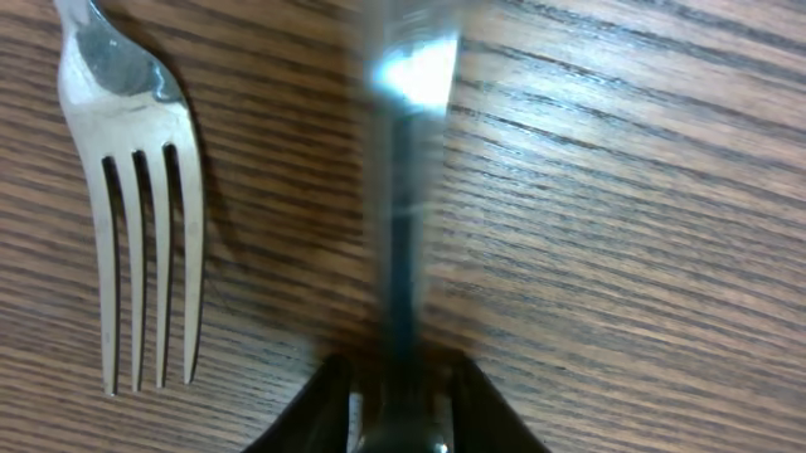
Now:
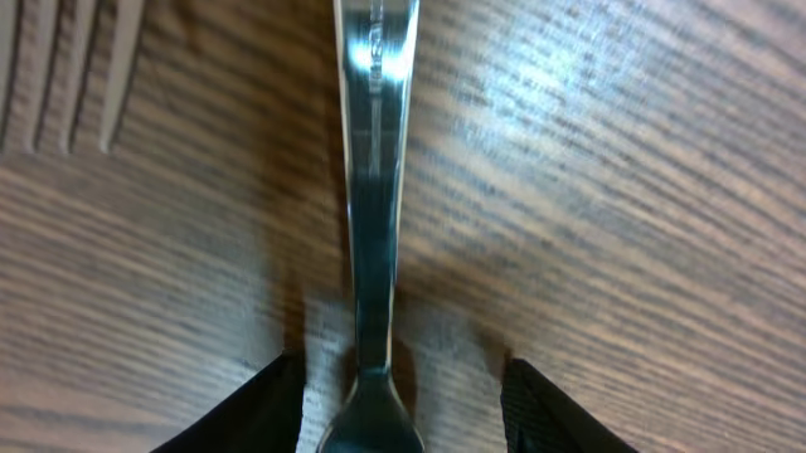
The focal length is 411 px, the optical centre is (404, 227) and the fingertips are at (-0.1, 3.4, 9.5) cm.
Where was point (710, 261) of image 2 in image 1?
[721, 362]
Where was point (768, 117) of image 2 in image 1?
[741, 236]
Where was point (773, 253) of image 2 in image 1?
[783, 347]
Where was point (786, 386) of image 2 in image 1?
out of view
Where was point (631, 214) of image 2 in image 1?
[633, 333]
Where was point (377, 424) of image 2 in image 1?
out of view
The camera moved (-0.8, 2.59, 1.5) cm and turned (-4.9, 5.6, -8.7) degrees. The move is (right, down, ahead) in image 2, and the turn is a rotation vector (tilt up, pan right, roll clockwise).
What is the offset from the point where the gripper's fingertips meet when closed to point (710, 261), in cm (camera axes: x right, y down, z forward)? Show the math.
Same point in image 1: (721, 362)
Lens distortion: small
Without the rotation = (721, 362) rotated by (4.9, -5.6, 8.7) degrees = (635, 356)
Disparity in y = 356 - 261 = 95 px
Pixels from centre = 356 - 227 = 129 px
Depth = (focal length * move down - pixels from centre * move ahead) / disparity = (411 * 2.59 - 129 * 1.5) / 95 = (1064.49 - 193.5) / 95 = 870.99 / 95 = 9.2 cm
Right of the camera = (x - centre x) * depth / focal length = (710 - 404) * 9.2 / 411 = 6.8 cm
Down from the camera = (y - centre y) * depth / focal length = (261 - 227) * 9.2 / 411 = 0.8 cm
From the fingertips = (right, down, depth) - fingertips = (6.8, 0.8, 9.2) - (-0.1, 3.4, 9.5) = (6.9, -2.6, -0.3) cm
Between the fingers? no
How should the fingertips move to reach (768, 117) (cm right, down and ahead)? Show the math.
Same point in image 1: (741, 236)
Lens distortion: small
Without the rotation = (741, 236) rotated by (4.9, -5.6, 8.7) degrees = (676, 246)
Disparity in y = 246 - 117 = 129 px
Pixels from centre = 246 - 227 = 19 px
Depth = (focal length * move down - pixels from centre * move ahead) / disparity = (411 * 2.59 - 19 * 1.5) / 129 = (1064.49 - 28.5) / 129 = 1035.99 / 129 = 8.0 cm
Right of the camera = (x - centre x) * depth / focal length = (768 - 404) * 8.0 / 411 = 7.1 cm
Down from the camera = (y - centre y) * depth / focal length = (117 - 227) * 8.0 / 411 = -2.1 cm
From the fingertips = (right, down, depth) - fingertips = (7.1, -2.1, 8.0) - (-0.1, 3.4, 9.5) = (7.2, -5.5, -1.5) cm
Between the fingers? no
